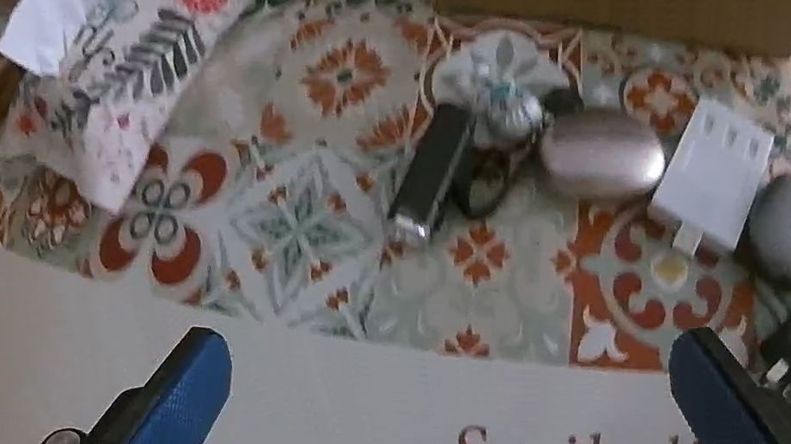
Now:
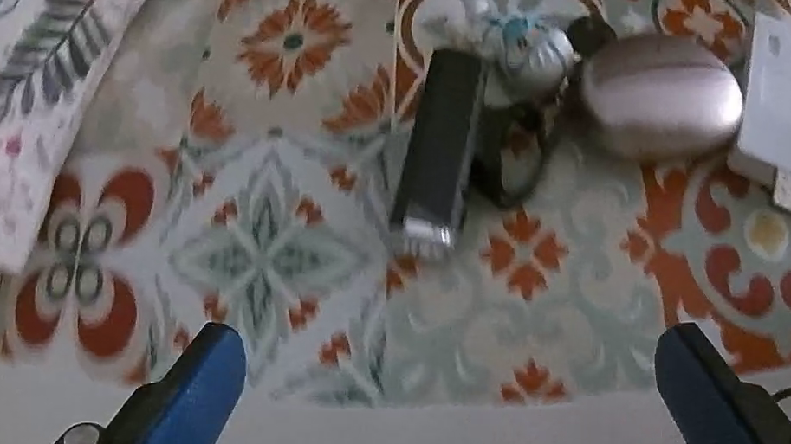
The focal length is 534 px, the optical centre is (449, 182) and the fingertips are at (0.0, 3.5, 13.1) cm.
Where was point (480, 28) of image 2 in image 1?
[478, 88]
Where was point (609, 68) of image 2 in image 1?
[566, 131]
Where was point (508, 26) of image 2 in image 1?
[497, 90]
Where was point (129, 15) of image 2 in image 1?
[221, 33]
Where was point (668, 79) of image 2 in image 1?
[608, 144]
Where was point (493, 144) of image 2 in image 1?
[468, 174]
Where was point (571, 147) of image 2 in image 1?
[529, 183]
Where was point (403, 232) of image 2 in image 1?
[394, 224]
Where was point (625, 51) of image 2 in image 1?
[580, 119]
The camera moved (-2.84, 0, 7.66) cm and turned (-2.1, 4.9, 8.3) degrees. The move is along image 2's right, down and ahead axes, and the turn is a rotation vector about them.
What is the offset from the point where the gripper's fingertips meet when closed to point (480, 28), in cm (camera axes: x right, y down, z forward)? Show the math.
In image 1: (478, 88)
Lens distortion: small
With the camera's turn undone = (478, 88) rotated by (2.1, -4.9, -8.3) degrees = (417, 68)
Parallax in x = 417 - 480 = -63 px
Pixels from centre = 417 - 449 = -32 px
Depth = (focal length * move right - pixels from centre * move ahead) / parallax = (534 * (-2.84) - (-32) * 7.66) / (-63) = (-1516.56 - (-245.12)) / (-63) = -1271.44 / (-63) = 20.2 cm
Right of the camera = (x - centre x) * depth / focal length = (480 - 449) * 20.2 / 534 = 1.2 cm
Down from the camera = (y - centre y) * depth / focal length = (28 - 182) * 20.2 / 534 = -5.8 cm
Offset = (right, down, depth) - fingertips = (1.2, -5.8, 20.2) - (0.0, 3.5, 13.1) = (1.2, -9.3, 7.1) cm
Would the fingertips close on that exact spot? no
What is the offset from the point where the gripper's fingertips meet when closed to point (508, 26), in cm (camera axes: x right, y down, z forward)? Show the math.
In image 1: (497, 90)
Lens distortion: small
With the camera's turn undone = (497, 90) rotated by (2.1, -4.9, -8.3) degrees = (436, 67)
Parallax in x = 436 - 508 = -72 px
Pixels from centre = 436 - 449 = -13 px
Depth = (focal length * move right - pixels from centre * move ahead) / parallax = (534 * (-2.84) - (-13) * 7.66) / (-72) = (-1516.56 - (-99.58)) / (-72) = -1416.98 / (-72) = 19.7 cm
Right of the camera ≈ 2.3 cm
Down from the camera ≈ -6.0 cm
Offset = (right, down, depth) - fingertips = (2.3, -6.0, 19.7) - (0.0, 3.5, 13.1) = (2.3, -9.5, 6.6) cm
Would the fingertips close on that exact spot? no
